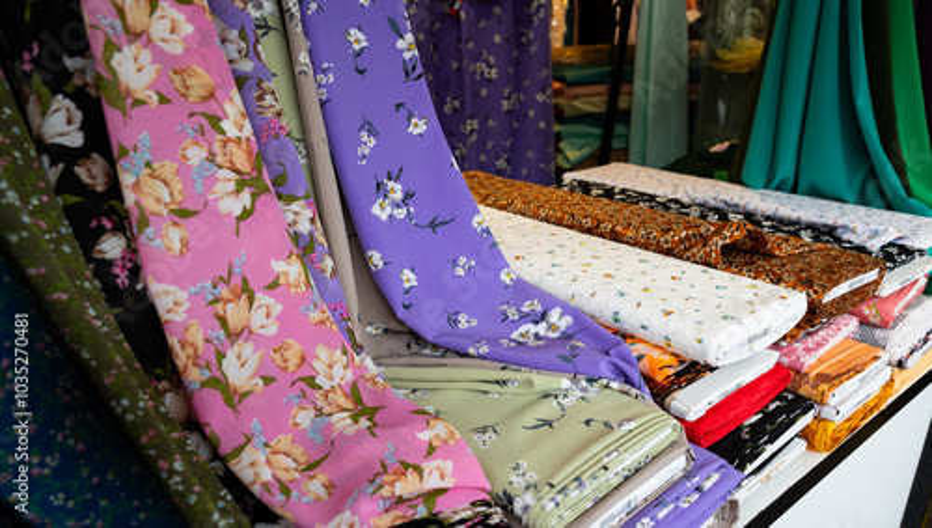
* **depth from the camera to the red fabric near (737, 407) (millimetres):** 1049
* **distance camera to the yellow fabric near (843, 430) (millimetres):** 1199
